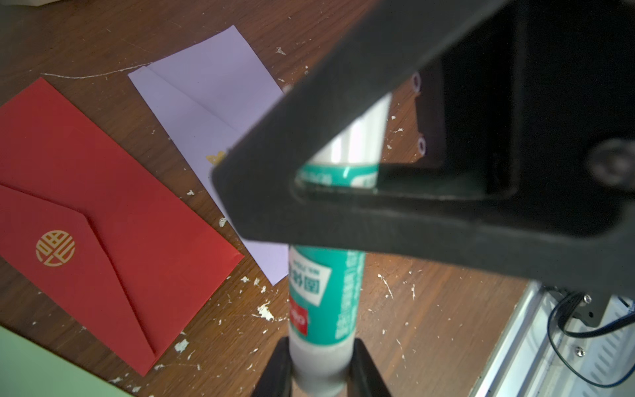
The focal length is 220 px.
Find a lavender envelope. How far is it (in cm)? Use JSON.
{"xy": [208, 90], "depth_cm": 20.9}
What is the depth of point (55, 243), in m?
0.17
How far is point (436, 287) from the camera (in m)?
0.23
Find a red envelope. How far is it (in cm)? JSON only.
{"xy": [100, 236], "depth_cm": 17.5}
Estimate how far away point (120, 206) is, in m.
0.18
